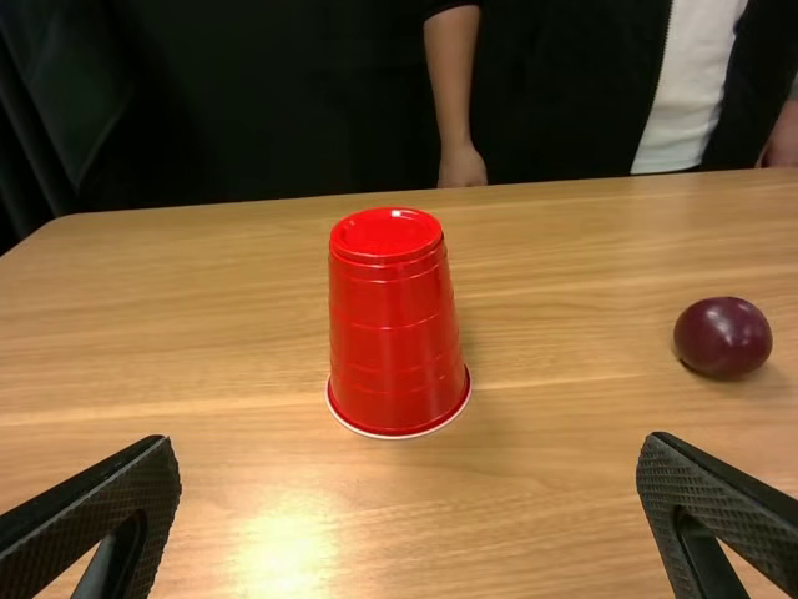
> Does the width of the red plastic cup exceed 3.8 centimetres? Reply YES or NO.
YES
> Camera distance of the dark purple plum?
29.6 centimetres
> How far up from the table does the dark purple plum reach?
4.7 centimetres
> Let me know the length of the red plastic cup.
13.4 centimetres
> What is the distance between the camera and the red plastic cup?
27.1 centimetres
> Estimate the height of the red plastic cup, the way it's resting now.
11.2 centimetres
